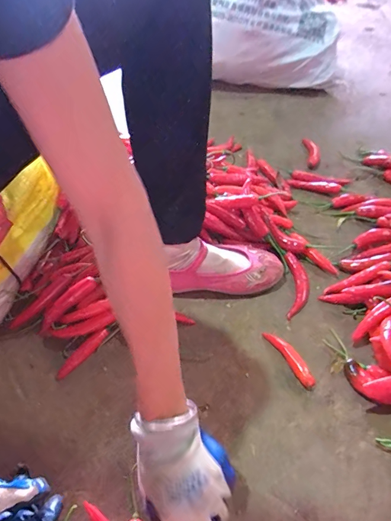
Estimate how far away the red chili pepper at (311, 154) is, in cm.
79.4
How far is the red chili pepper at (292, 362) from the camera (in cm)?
51.1
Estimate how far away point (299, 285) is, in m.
0.576
